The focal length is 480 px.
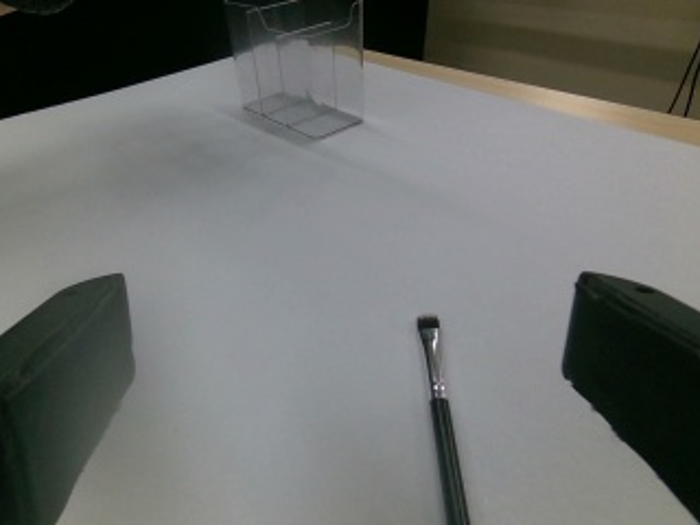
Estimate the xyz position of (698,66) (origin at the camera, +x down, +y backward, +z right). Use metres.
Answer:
(-0.464, -1.200, 0.820)

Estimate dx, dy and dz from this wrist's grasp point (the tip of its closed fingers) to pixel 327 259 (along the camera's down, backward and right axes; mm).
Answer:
(-8, -164, -12)

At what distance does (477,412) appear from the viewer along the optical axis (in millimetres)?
194

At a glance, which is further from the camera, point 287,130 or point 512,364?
point 287,130

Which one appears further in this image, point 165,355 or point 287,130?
point 287,130

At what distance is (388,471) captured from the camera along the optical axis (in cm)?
17.5

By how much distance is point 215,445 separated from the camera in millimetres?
185

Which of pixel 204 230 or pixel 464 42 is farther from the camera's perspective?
pixel 464 42

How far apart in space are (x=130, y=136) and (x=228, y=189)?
0.165 meters

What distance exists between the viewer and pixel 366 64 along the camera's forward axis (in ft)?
1.843

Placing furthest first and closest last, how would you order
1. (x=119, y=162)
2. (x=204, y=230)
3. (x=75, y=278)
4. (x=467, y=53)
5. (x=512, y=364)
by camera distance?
(x=467, y=53)
(x=119, y=162)
(x=204, y=230)
(x=75, y=278)
(x=512, y=364)

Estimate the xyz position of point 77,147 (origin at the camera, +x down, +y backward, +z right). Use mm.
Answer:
(-109, -425, -257)

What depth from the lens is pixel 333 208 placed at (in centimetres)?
31.9

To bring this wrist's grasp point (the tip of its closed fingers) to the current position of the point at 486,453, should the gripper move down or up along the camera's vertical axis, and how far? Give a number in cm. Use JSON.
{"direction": "down", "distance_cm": 6.4}

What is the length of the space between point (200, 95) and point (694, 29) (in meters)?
1.205

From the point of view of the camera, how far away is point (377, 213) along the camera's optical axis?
0.311 meters

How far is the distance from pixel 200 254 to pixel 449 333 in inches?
6.09

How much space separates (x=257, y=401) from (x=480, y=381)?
0.094 meters

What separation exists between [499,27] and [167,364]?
1477 millimetres

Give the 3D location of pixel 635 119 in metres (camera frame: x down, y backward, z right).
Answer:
(-0.129, -0.451, 0.255)

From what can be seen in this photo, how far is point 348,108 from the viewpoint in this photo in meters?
0.415

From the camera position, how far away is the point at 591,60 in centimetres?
130.7

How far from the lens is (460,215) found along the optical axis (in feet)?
1.002

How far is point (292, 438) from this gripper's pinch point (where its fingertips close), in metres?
0.099

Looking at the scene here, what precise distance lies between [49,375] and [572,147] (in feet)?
1.264

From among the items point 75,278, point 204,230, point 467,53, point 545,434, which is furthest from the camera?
point 467,53

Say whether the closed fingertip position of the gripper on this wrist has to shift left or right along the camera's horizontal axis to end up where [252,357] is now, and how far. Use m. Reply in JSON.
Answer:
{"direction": "left", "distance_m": 0.044}
